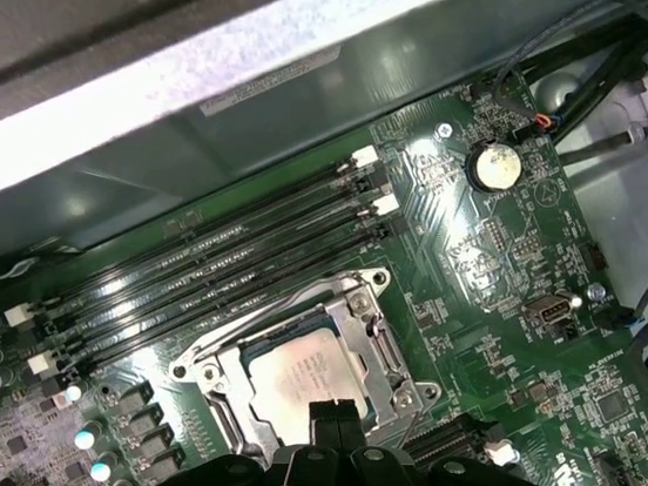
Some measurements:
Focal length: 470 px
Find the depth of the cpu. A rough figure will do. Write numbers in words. One hundred ninety-four millimetres
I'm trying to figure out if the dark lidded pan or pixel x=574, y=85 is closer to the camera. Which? No dark lidded pan visible
